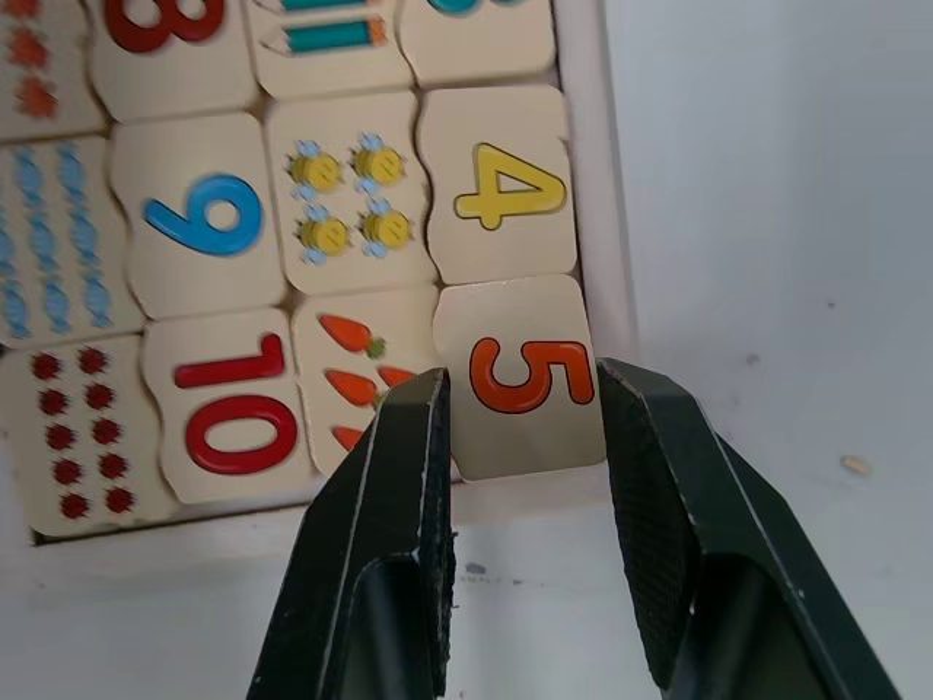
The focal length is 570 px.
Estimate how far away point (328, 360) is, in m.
0.11
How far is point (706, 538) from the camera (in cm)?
6.0
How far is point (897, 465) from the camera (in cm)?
12.2
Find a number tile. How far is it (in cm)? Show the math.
Location: (513, 339)
Opposite edges: (505, 281), (531, 472)
Size in the image = sqrt((531 - 505)^2 + (472 - 281)^2) = 193 px
True size: about 3.7 cm
Depth = focal length * true size / size in the image = 570 * 3.7 / 193 = 10.9 cm
